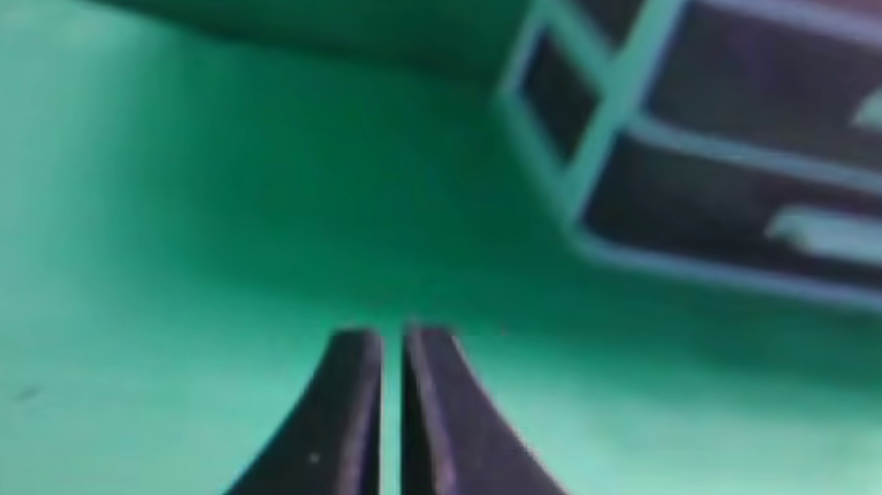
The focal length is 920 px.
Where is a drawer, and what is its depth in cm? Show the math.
Location: (742, 77)
Edge pixels: (810, 155), (840, 41)
Apparent size = sqrt((840 - 810)^2 + (155 - 41)^2) = 118 px
True size: about 7.5 cm
Distance from the camera = focal length * true size / apparent size = 920 * 7.5 / 118 = 58.5 cm
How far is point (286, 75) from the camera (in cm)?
69.1
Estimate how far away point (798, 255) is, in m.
0.617
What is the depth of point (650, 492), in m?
0.432
